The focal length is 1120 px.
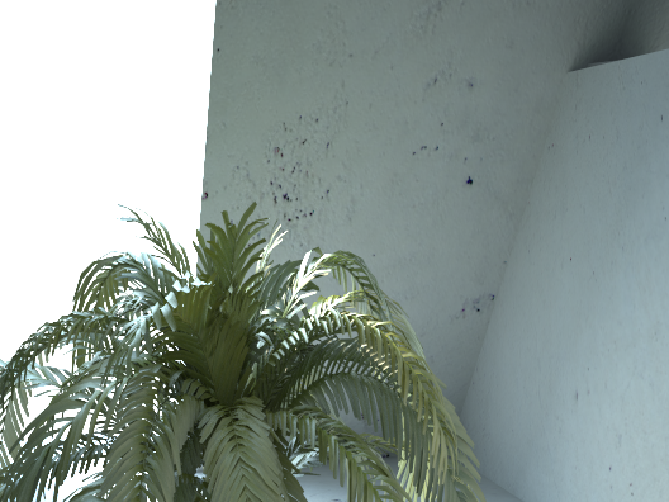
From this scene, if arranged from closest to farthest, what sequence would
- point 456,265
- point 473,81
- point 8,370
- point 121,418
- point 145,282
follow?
point 121,418, point 8,370, point 145,282, point 473,81, point 456,265

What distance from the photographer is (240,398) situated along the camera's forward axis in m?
2.14

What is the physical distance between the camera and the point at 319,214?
312 centimetres

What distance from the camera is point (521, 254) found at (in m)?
3.28

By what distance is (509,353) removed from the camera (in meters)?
3.37

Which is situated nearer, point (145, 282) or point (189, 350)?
point (189, 350)

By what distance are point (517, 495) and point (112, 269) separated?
1575 mm

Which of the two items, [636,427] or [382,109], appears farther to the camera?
[382,109]

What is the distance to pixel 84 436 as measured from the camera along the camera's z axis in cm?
204

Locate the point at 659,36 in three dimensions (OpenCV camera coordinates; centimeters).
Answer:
(79, -52, 275)

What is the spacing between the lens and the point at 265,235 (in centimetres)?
312

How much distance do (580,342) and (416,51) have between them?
0.86 meters

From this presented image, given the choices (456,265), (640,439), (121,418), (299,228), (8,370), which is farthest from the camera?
(456,265)

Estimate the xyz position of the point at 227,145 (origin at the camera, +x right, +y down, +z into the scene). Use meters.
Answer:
(-0.27, -0.27, 2.91)

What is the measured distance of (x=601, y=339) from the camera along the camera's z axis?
110 inches

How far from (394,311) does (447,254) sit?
0.98 meters

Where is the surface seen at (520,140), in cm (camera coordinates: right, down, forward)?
(51, -30, 309)

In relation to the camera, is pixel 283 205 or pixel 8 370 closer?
pixel 8 370

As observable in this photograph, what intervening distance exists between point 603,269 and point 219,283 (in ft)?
3.66

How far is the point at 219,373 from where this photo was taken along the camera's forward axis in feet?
6.90

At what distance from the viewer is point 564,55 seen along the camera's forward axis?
2.94 metres

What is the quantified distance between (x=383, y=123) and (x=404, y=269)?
53 centimetres

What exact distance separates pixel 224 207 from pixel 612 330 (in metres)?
1.07
